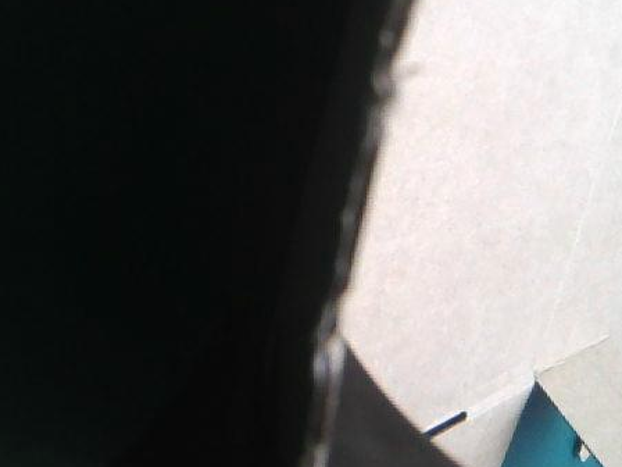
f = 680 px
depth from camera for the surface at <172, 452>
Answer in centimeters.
7.5 cm.
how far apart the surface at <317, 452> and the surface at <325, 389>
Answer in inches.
0.5 in.
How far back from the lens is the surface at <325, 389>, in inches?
3.5 in.
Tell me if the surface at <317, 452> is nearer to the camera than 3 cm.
No.
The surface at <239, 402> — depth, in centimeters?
8.6 cm.
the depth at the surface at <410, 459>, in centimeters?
7.5 cm.
